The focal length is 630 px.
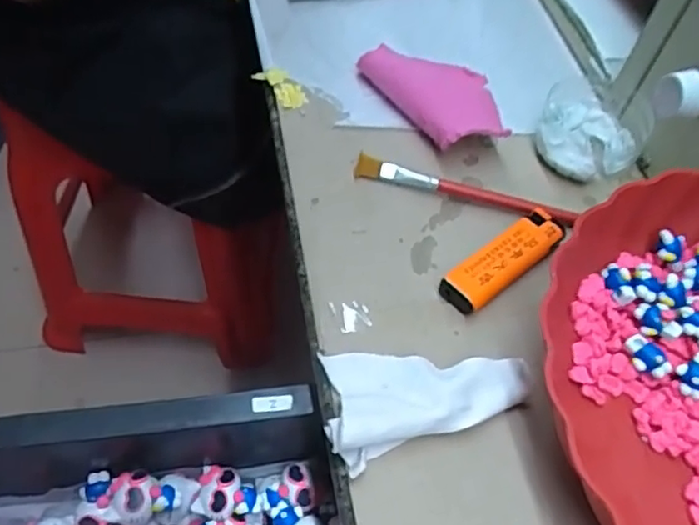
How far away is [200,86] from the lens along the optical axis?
64.6cm

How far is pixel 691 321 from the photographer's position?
1.015 feet

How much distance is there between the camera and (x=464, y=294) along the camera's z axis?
320 millimetres

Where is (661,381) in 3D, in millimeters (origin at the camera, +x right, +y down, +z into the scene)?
(149, 57, 302)

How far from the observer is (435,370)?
11.62 inches

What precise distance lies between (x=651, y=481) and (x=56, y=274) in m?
0.855

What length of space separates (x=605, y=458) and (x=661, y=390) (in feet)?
0.149

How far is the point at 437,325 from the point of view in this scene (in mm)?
319

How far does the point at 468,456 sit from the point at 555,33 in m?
0.337

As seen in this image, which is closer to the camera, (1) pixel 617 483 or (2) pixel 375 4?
(1) pixel 617 483

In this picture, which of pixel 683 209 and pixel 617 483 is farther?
pixel 683 209

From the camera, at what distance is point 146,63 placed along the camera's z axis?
613 mm

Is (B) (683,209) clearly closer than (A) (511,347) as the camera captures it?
No

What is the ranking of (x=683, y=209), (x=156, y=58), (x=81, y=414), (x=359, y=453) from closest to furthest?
1. (x=359, y=453)
2. (x=81, y=414)
3. (x=683, y=209)
4. (x=156, y=58)

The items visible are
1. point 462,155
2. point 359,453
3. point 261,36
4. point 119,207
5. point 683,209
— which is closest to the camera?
point 359,453

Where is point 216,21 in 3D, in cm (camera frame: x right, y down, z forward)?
(-12.7, -23.1, 60.8)

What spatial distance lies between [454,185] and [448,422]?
14.7 centimetres

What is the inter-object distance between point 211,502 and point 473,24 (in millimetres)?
375

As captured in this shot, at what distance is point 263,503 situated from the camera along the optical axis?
34.3 cm

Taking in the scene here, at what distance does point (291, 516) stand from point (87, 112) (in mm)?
480

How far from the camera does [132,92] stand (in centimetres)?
62.6

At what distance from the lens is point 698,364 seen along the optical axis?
29.7 centimetres

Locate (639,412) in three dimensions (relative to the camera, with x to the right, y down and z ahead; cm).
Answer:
(13.6, 7.0, 29.6)
